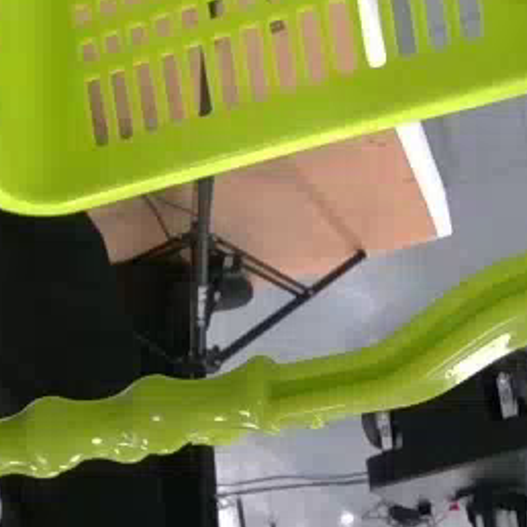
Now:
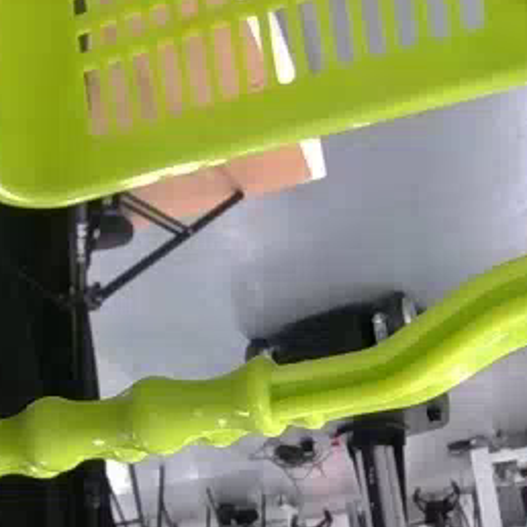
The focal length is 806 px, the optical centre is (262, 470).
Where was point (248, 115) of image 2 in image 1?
moved
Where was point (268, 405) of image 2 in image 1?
moved
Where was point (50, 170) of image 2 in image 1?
moved
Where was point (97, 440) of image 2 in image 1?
moved
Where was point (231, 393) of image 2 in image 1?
moved
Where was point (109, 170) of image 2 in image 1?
moved
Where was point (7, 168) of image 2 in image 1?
moved
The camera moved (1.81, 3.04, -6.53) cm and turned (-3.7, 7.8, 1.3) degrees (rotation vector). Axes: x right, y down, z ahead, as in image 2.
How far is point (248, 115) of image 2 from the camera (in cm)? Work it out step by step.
Same point in image 1: it moved, so can't triangulate
Depth by eye ≈ 33.1 cm
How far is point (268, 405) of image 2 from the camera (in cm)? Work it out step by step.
Same point in image 1: it moved, so can't triangulate
Depth by eye ≈ 15.4 cm
